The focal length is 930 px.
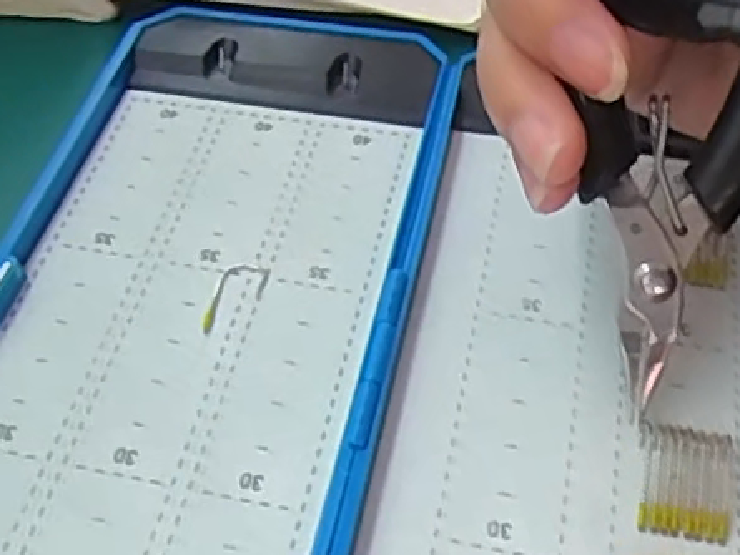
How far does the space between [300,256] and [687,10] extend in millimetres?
95

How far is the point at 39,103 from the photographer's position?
29.5 cm

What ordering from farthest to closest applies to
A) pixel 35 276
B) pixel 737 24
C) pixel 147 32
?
pixel 147 32 > pixel 35 276 > pixel 737 24

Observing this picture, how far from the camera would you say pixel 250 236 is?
21.4cm

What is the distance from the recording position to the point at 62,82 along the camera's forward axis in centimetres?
28.9

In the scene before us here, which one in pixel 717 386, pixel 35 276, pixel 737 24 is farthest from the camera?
pixel 35 276

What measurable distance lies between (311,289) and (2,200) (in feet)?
0.543

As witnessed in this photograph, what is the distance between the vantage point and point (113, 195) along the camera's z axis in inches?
8.78

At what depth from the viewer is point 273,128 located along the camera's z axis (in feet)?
0.776

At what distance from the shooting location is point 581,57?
153mm

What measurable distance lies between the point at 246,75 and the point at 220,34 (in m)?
0.017

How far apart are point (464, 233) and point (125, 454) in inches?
3.50

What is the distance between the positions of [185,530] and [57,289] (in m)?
0.067

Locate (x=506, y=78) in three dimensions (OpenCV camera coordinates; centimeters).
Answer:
(2.4, -3.5, 16.1)

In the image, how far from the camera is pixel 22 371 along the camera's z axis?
7.58 inches

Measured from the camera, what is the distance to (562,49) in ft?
0.507

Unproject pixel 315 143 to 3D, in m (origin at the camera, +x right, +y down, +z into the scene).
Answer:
(-0.014, -0.034, 0.232)

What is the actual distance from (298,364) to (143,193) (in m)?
0.063

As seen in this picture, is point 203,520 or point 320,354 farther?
point 320,354

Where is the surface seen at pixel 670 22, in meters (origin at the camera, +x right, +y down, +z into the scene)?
(0.054, -0.046, 0.167)

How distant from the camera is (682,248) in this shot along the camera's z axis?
0.172m

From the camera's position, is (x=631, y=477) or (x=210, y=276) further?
(x=210, y=276)

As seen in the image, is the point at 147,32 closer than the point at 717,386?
No
